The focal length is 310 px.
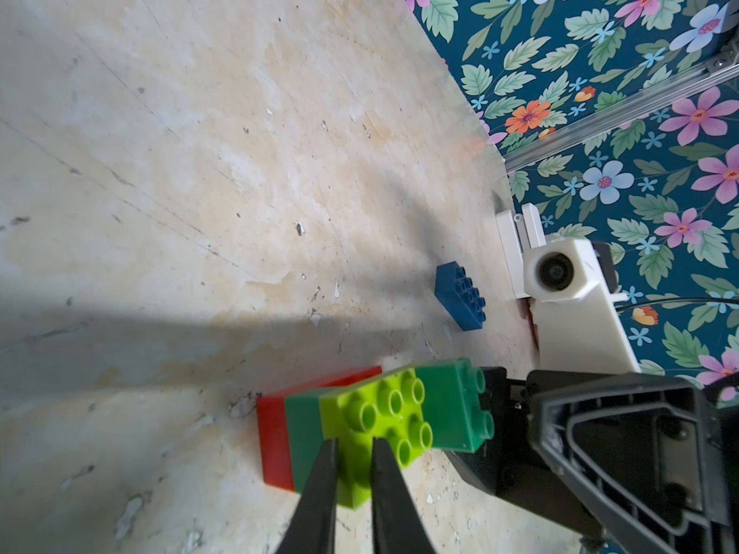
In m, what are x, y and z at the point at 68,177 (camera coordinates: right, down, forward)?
(-0.088, -0.027, 0.087)

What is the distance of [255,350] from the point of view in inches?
4.78

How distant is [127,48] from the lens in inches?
4.25

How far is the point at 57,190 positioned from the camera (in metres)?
0.084

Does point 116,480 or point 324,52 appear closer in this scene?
point 116,480

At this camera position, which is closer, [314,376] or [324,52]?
[314,376]

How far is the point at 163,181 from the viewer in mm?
107

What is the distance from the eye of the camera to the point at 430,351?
0.757 ft

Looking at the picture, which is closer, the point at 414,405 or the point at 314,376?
the point at 414,405

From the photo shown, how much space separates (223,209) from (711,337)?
2.803ft

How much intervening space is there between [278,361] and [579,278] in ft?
0.522

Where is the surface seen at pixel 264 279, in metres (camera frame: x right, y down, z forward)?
(-0.046, 0.001, 0.132)

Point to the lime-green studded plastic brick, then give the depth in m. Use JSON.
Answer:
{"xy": [377, 412], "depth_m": 0.092}

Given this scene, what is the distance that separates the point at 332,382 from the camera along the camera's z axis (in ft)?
0.439

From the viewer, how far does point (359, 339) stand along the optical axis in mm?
171

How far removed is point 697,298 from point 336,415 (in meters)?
0.805

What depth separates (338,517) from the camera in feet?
0.447

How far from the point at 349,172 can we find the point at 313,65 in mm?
66
